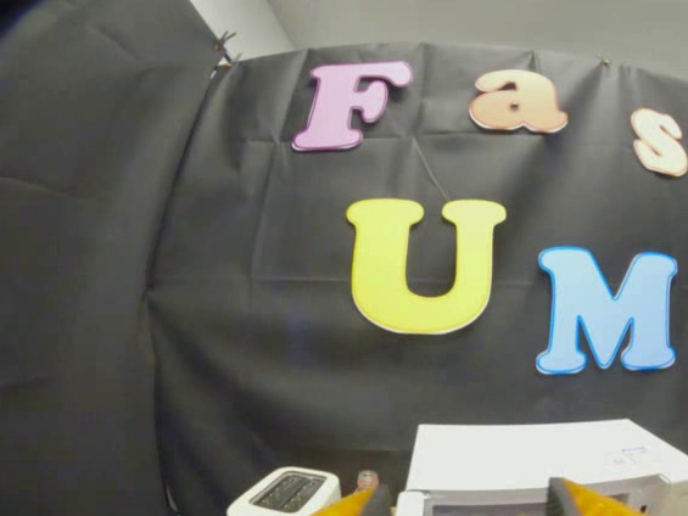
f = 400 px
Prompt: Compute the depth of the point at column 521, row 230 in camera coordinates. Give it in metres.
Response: 0.799m

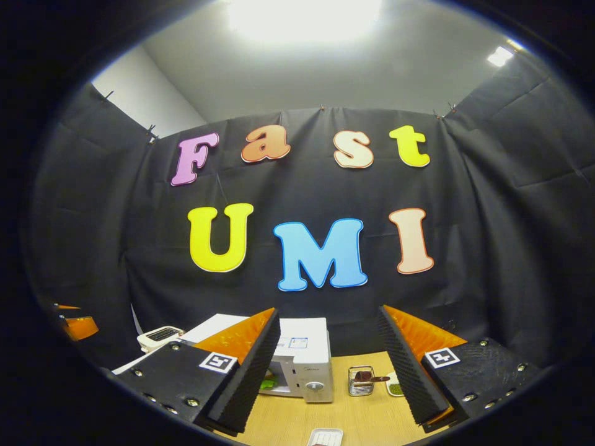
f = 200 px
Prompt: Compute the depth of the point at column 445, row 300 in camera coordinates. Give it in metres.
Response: 0.599m

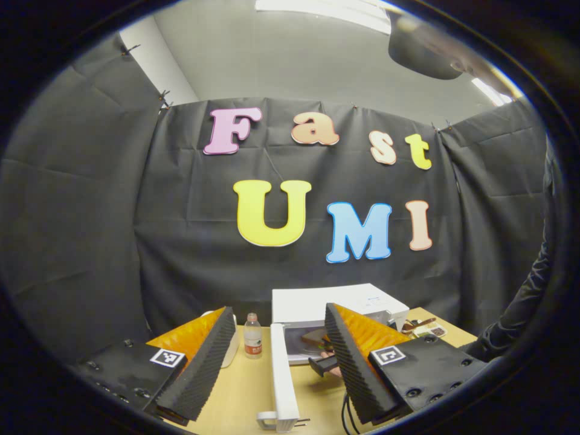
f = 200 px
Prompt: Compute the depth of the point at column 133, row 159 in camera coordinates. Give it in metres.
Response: 0.646m

